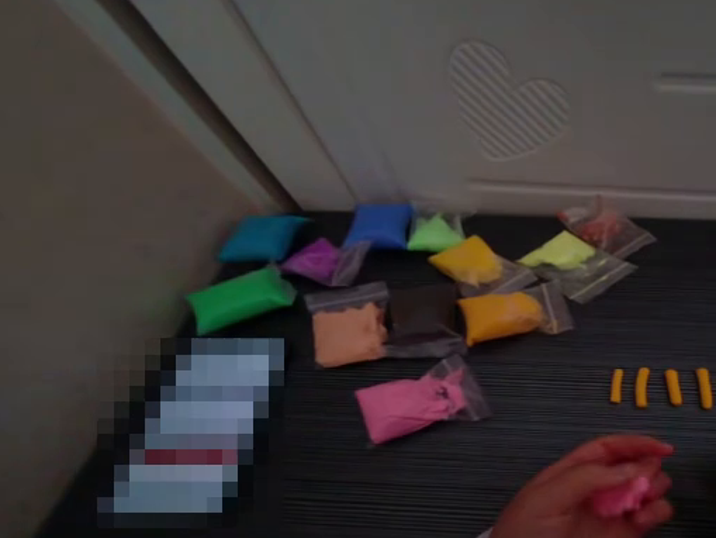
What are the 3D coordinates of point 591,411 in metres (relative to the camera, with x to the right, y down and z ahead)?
(0.133, 0.114, 0.237)

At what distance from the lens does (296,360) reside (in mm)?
351

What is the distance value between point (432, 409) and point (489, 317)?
0.288ft

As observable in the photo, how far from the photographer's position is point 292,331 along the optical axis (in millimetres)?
366

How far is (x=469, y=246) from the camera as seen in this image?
0.362 m

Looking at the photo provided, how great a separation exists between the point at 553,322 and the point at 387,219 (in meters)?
0.185

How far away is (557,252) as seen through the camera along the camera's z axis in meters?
0.334

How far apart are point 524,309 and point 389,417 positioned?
0.124 meters

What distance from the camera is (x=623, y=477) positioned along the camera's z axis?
15.5 centimetres

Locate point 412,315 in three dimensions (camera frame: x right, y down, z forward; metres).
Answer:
(0.033, 0.040, 0.321)

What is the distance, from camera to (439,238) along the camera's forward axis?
0.380 meters

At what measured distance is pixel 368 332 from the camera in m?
0.324

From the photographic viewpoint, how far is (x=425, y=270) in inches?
14.16

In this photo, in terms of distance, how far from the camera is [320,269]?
0.380m

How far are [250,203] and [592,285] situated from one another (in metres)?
0.300

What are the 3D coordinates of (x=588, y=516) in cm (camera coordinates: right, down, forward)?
(9.2, 14.5, 15.9)
